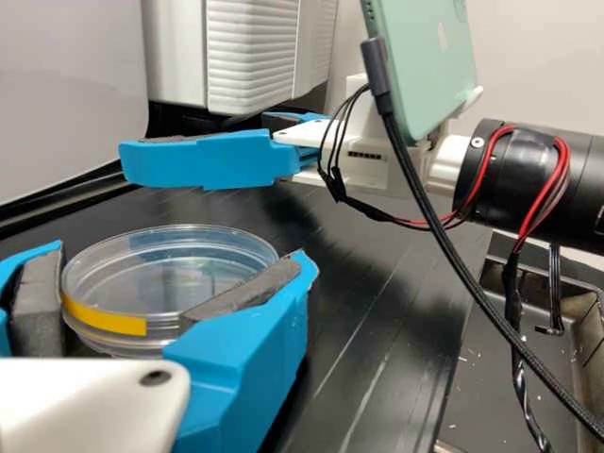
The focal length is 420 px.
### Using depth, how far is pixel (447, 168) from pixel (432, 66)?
5.8 cm

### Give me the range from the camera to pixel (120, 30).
32.8 cm

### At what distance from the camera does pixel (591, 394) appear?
33.7 cm

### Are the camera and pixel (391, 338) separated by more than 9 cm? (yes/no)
Yes

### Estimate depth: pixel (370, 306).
21.7 cm

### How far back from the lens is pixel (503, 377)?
36.9 cm

